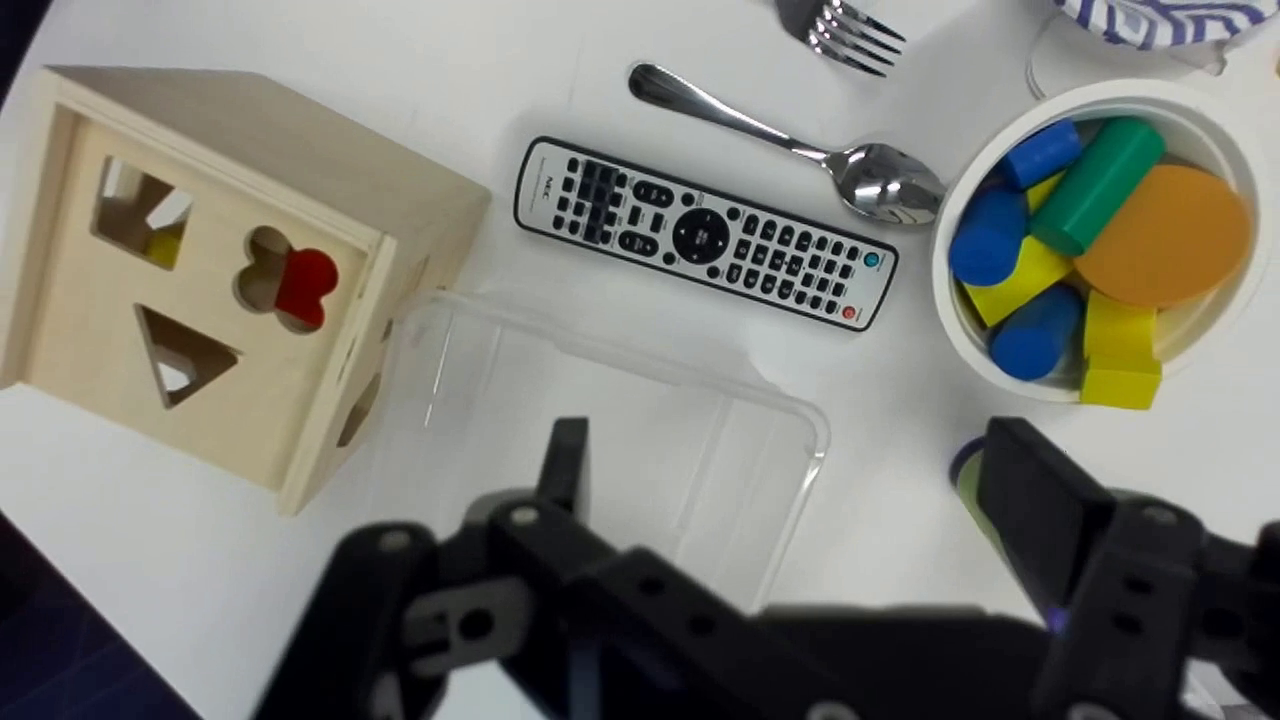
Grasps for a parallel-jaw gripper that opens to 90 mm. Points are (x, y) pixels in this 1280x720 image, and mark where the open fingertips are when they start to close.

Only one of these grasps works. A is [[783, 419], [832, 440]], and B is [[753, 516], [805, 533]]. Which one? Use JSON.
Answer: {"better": "B", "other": "slips"}

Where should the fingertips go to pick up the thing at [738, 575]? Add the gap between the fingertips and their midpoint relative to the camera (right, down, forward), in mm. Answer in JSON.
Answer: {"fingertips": [[730, 522], [810, 548]], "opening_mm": 49, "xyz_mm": [71, 98, 415]}

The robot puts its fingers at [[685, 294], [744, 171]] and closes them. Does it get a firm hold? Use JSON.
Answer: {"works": true}

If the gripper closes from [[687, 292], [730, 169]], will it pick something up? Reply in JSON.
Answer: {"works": true}

